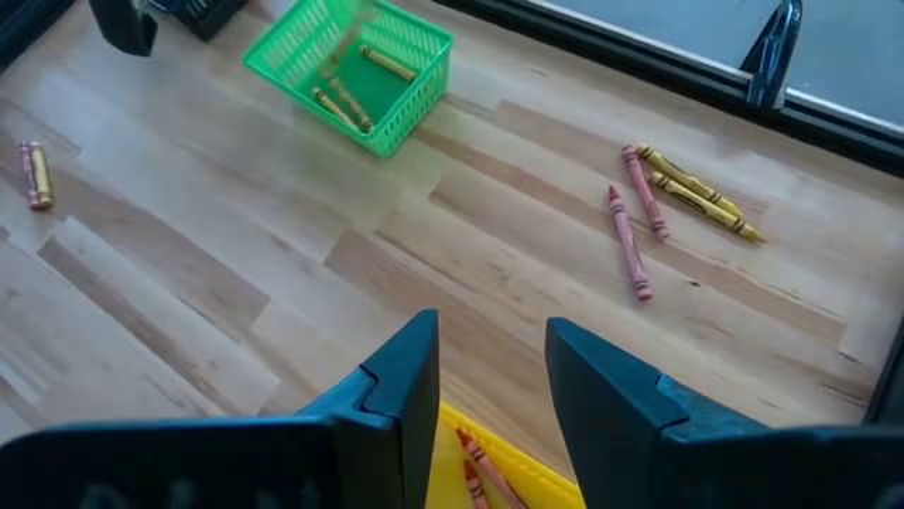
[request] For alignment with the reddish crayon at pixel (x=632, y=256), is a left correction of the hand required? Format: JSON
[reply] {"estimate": false}
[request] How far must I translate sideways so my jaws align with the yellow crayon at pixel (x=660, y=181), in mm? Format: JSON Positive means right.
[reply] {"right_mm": 142}
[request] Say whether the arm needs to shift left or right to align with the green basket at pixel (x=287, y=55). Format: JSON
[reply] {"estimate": "left"}
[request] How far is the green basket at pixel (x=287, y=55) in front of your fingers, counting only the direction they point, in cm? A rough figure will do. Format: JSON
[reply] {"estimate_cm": 35}
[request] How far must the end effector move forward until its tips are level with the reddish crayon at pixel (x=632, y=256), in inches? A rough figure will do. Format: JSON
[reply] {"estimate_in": 9}
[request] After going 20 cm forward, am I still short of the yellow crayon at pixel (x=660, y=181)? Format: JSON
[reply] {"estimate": true}
